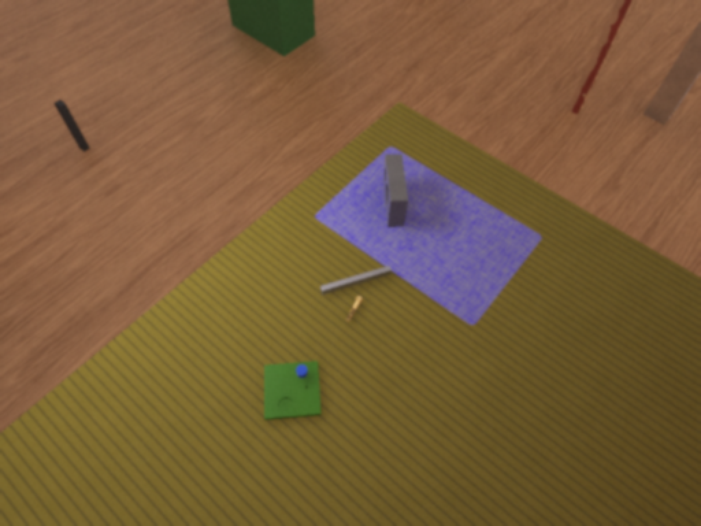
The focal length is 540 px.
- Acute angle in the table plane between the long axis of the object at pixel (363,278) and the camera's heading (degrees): 69 deg
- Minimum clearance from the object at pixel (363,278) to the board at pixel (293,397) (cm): 13.3 centimetres
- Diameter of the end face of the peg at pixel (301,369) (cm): 1.8 centimetres
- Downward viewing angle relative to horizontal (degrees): 58 deg
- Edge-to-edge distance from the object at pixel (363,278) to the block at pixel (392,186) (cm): 10.1 centimetres
